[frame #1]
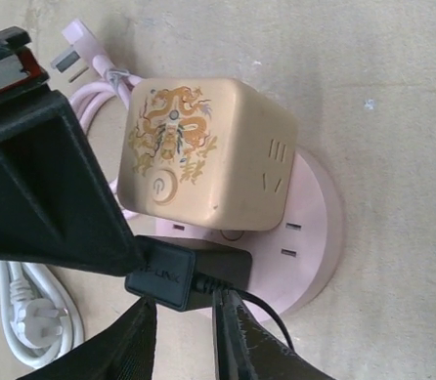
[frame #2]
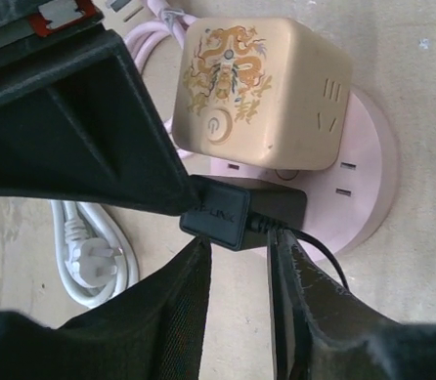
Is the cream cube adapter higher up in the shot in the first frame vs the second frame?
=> no
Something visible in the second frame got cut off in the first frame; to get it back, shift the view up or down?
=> down
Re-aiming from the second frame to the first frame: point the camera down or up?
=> up
